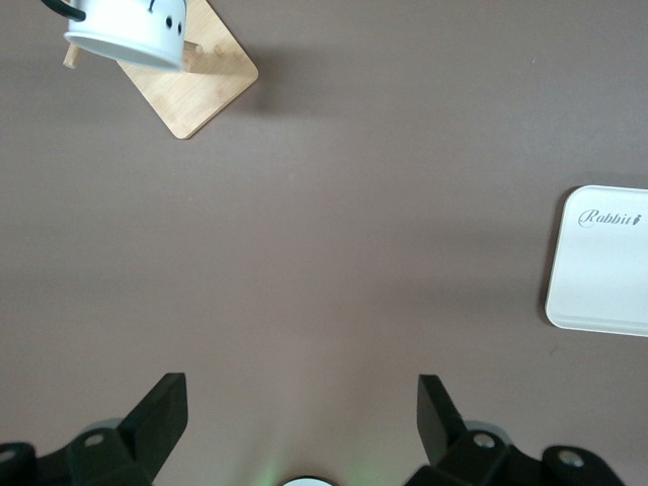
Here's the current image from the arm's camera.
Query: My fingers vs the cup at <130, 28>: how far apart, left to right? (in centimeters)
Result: 14.5 centimeters left.
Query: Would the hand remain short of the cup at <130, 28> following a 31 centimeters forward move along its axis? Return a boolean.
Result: False
